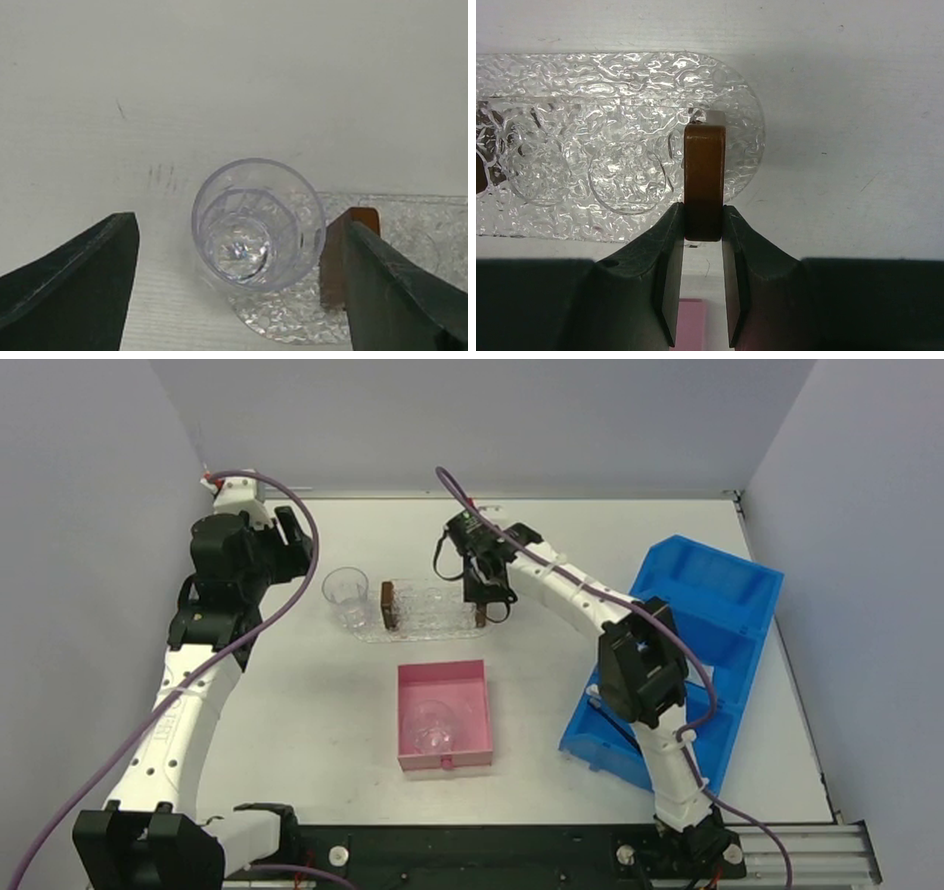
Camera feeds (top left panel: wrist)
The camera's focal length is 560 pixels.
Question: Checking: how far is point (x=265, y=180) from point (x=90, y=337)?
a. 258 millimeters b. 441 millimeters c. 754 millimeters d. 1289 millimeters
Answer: a

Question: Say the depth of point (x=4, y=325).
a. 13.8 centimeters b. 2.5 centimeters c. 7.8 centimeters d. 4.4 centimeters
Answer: c

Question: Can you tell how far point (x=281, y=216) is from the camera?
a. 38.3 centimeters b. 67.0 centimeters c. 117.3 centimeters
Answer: a

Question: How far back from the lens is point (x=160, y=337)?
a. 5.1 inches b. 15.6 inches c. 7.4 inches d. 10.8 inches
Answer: b

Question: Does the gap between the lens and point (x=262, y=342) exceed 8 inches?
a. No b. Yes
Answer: b

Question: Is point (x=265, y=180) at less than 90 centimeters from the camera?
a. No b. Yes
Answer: b

